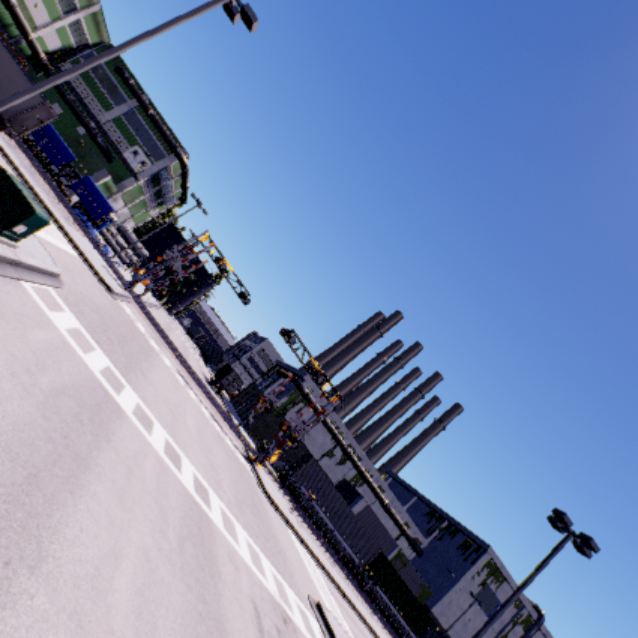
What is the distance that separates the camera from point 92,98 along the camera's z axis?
198 feet

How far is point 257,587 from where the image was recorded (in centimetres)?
1292

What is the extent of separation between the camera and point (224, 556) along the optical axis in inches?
475

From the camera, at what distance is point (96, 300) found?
71.9 ft

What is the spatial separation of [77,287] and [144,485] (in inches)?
475

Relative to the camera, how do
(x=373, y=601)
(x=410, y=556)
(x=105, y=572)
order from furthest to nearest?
(x=410, y=556) > (x=373, y=601) > (x=105, y=572)

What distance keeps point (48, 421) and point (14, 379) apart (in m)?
0.84

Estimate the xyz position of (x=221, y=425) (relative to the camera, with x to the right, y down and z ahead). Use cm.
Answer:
(-730, 805, 3724)

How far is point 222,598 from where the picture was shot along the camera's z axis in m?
9.78

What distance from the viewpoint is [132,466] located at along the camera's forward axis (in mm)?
10311

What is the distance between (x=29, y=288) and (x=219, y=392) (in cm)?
5474

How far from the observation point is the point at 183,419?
21481mm

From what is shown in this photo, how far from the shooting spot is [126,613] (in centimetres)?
609

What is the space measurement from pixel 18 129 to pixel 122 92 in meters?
35.2

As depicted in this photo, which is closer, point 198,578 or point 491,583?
point 198,578

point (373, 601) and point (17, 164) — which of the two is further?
point (373, 601)

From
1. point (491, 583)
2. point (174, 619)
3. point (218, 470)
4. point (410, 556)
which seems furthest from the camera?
point (410, 556)

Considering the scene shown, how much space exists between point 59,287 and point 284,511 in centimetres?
2270

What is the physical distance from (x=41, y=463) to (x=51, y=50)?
6493cm

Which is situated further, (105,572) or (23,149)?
(23,149)

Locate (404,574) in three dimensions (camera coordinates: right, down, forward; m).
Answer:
(10.92, 31.99, 60.83)

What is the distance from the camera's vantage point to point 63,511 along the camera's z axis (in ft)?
21.0

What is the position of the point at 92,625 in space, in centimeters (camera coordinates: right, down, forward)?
(-236, 321, 530)
